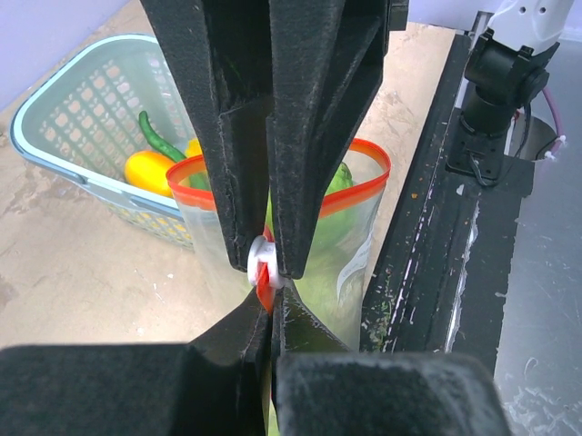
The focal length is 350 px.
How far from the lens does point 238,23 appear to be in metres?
0.08

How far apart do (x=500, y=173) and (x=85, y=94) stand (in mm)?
534

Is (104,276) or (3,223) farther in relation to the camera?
(3,223)

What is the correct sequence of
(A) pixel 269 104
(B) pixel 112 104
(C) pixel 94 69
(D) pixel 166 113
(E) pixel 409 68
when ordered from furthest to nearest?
(E) pixel 409 68 → (D) pixel 166 113 → (B) pixel 112 104 → (C) pixel 94 69 → (A) pixel 269 104

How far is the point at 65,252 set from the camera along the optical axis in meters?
0.47

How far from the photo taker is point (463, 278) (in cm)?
40.9

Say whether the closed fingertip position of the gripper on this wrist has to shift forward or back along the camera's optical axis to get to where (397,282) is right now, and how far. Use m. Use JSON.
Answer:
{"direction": "forward", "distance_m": 0.274}

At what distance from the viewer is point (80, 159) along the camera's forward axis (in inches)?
16.60

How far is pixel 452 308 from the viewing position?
394 mm

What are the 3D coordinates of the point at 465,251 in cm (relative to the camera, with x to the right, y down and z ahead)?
(20.6, 3.6, 42.7)

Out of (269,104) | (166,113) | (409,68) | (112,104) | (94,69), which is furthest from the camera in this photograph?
(409,68)

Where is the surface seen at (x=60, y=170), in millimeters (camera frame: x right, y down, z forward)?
(-215, -47, 321)

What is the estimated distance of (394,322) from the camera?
39.7 cm

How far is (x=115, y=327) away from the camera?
16.28 inches

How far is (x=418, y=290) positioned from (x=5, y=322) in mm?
500

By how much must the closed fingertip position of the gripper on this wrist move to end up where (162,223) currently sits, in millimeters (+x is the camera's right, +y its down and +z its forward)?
(-134, -22, 229)

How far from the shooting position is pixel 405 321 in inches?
15.57

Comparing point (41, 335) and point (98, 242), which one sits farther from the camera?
point (98, 242)

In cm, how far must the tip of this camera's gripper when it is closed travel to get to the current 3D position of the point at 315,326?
6.1

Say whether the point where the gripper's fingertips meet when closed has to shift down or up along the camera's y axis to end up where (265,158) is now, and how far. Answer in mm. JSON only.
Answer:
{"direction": "up", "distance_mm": 43}

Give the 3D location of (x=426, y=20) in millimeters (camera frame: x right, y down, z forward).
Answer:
(266, -406, 708)

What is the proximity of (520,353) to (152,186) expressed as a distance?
453 millimetres

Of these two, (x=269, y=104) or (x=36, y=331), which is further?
(x=36, y=331)

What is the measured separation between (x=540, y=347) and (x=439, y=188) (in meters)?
0.22

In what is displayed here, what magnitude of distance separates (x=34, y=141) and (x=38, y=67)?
44.7 cm

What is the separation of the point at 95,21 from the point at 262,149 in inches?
34.10

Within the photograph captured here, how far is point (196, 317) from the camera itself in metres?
0.41
